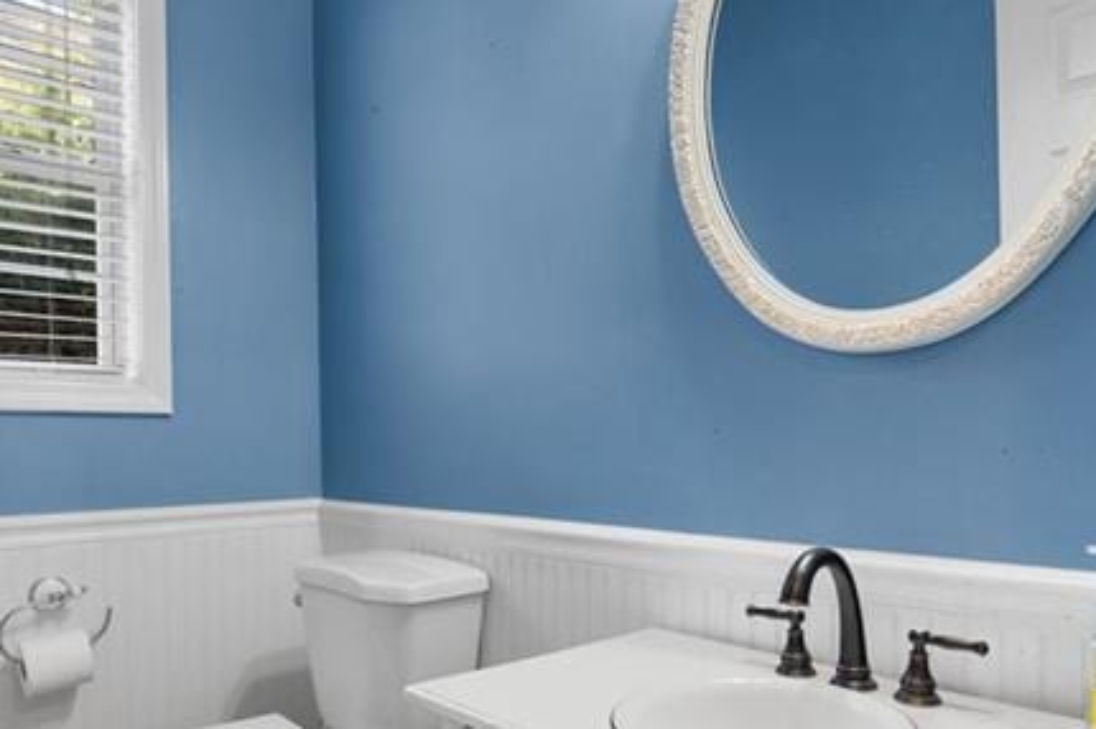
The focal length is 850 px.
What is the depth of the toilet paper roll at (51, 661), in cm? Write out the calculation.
Edge pixels: (18, 662), (95, 662)
Real size: about 15.2 cm
Size in pixels = 95 - 18 = 77 px
Depth = focal length * real size / size in pixels = 850 * 15.2 / 77 = 167.8 cm
